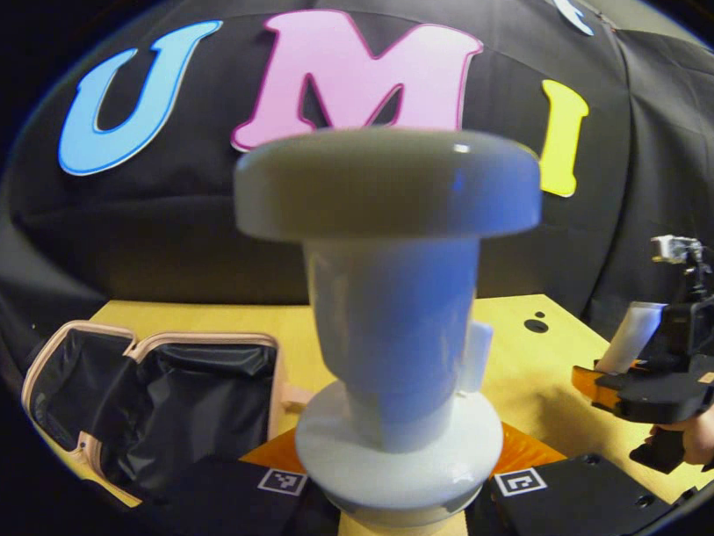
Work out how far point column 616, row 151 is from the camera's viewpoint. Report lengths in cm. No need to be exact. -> 42 centimetres
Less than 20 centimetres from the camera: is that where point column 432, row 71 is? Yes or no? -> No
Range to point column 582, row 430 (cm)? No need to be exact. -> 23 centimetres
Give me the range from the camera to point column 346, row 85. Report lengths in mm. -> 318 millimetres
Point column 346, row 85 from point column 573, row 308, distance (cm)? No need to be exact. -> 86 centimetres
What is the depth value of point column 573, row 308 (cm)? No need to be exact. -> 65 centimetres
